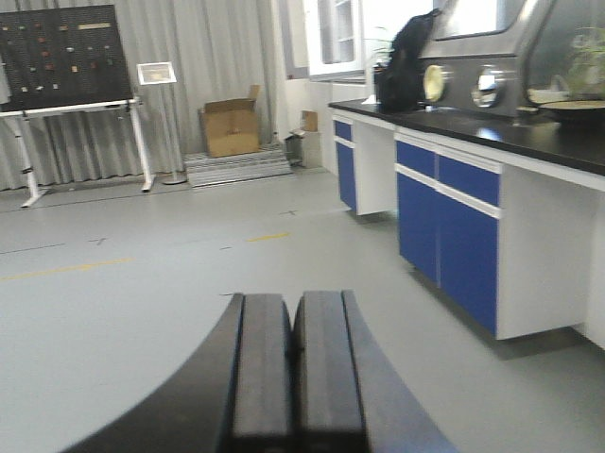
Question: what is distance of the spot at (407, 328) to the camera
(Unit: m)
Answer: It's roughly 1.81 m from the lens.

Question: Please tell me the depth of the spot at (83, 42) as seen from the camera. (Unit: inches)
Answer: Depth: 158 in.

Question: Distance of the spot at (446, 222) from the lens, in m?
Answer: Around 1.79 m.

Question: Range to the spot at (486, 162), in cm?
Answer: It's 148 cm away.

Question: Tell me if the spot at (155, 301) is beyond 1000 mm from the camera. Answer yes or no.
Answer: yes

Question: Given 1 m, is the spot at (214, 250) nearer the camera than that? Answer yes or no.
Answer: no

